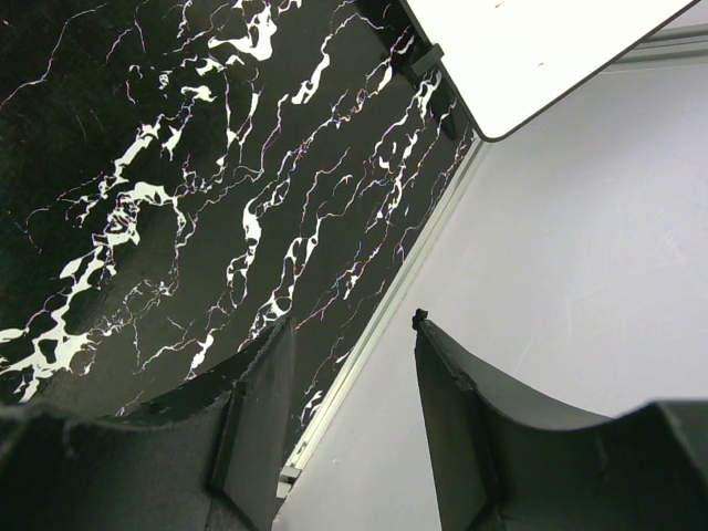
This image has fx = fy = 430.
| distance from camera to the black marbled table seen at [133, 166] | 0.282 metres |
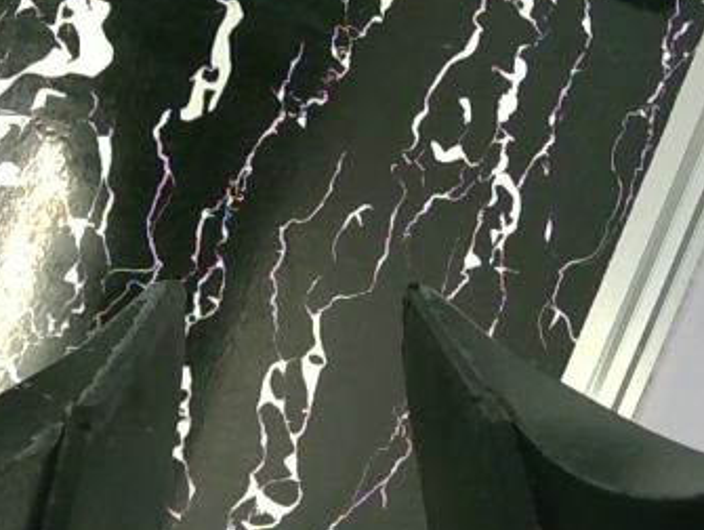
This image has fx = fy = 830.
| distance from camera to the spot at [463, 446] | 0.099 metres |
